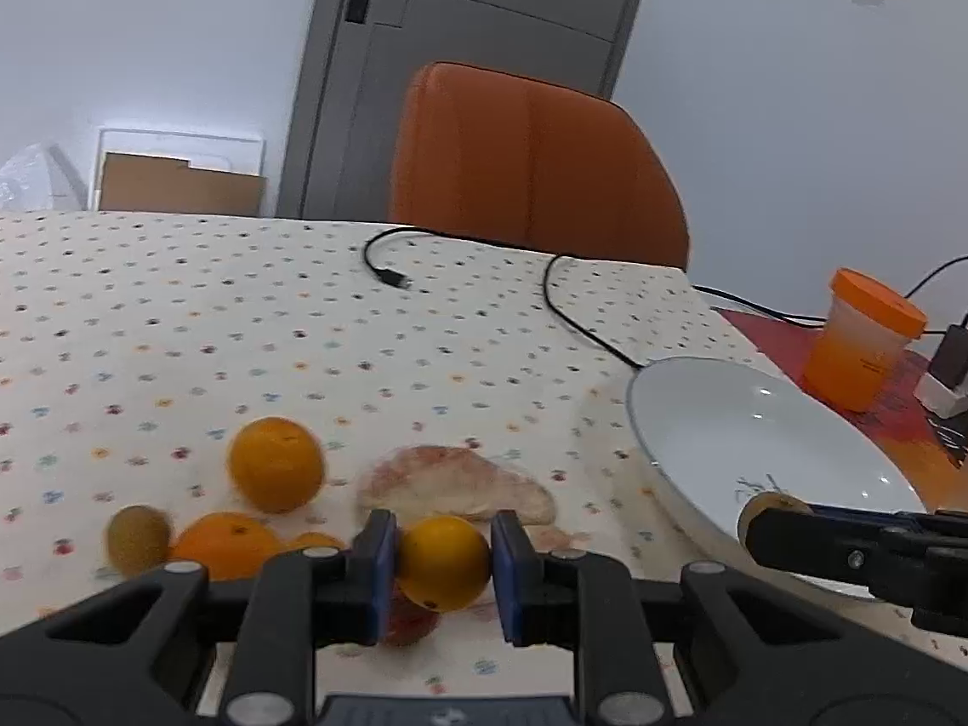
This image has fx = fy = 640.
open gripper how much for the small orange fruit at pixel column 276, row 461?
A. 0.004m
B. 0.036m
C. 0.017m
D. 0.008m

B

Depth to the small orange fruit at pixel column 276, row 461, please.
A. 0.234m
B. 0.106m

A

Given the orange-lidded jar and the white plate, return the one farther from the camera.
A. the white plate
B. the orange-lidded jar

B

